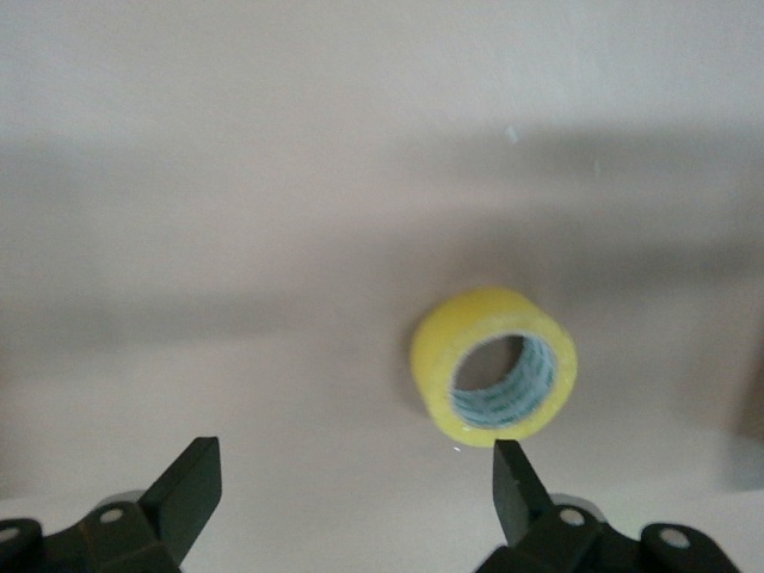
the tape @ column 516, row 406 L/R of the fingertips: right
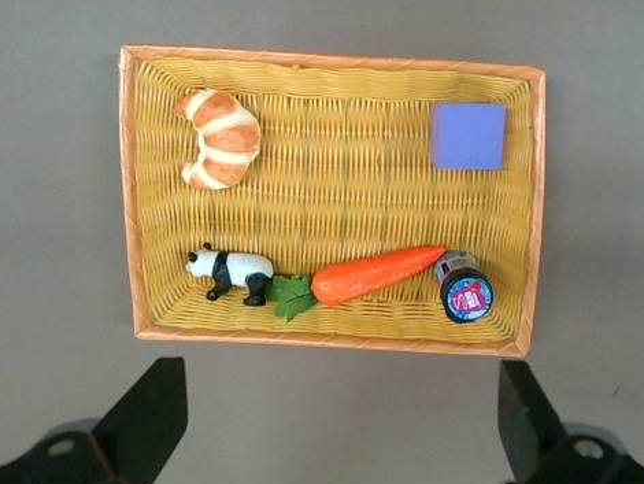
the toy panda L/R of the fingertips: left
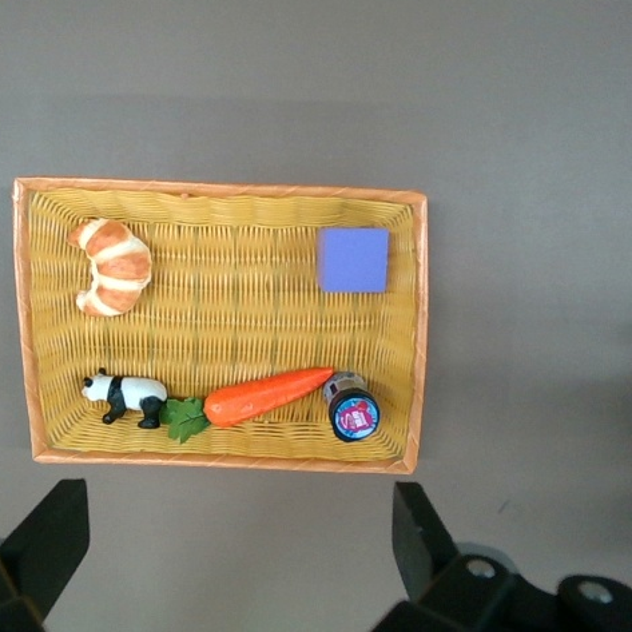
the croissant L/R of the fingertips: left
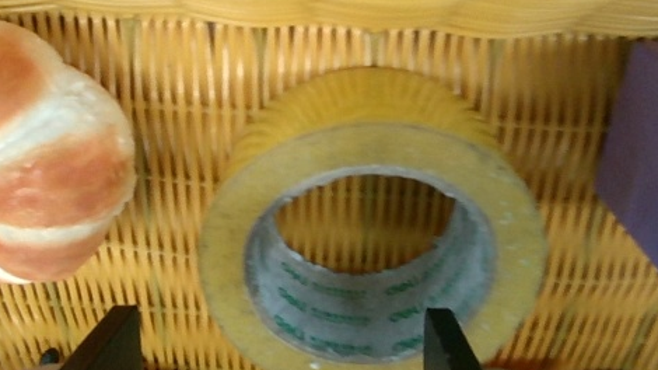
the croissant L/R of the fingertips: left
